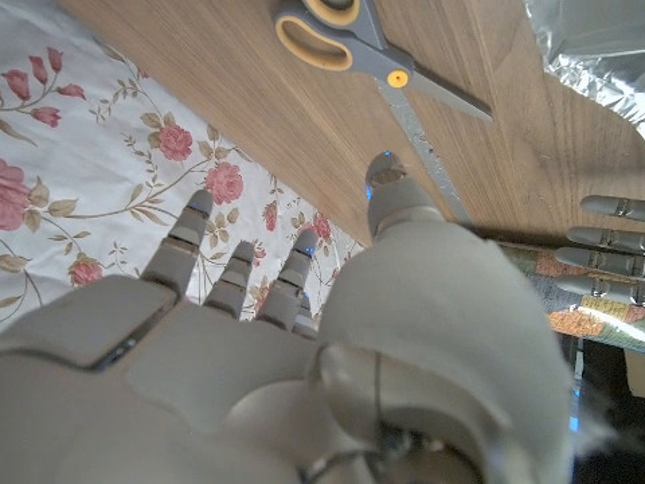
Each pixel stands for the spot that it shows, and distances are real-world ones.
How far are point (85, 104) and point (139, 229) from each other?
0.476 ft

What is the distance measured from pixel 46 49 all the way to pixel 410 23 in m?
0.367

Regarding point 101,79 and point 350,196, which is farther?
point 350,196

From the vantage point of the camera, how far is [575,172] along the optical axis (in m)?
0.327

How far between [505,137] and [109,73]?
1.447 feet

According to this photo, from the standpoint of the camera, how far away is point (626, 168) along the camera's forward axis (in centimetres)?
30.5

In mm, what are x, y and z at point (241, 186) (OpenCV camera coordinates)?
(-136, -85, 486)

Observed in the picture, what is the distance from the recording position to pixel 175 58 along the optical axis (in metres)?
0.320

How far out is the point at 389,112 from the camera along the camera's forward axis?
31.5 centimetres

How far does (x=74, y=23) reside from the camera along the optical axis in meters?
0.315

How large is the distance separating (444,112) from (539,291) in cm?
29.1

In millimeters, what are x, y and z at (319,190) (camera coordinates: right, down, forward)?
(-8, -83, 530)

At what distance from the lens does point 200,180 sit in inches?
17.24

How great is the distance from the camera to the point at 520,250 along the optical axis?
47.0cm

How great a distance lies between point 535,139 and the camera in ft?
0.980

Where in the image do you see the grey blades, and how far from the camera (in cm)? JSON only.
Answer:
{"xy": [444, 94], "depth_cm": 27.0}

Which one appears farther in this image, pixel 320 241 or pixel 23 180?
pixel 320 241

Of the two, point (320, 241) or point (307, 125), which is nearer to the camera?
point (307, 125)
